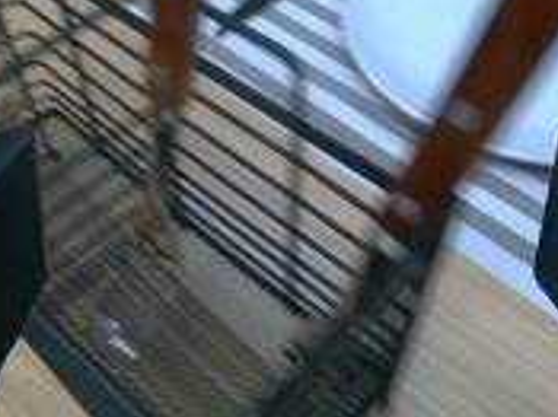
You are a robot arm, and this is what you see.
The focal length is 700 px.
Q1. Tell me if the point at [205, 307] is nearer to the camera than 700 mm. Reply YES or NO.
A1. YES.

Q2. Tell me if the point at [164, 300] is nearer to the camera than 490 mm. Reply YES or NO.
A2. YES.

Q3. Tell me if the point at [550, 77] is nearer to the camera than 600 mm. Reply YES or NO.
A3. YES.

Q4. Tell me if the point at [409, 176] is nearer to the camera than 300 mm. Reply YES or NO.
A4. YES.

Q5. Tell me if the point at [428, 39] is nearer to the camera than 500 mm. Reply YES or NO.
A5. YES.

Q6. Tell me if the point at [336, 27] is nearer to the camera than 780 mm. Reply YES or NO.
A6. YES.

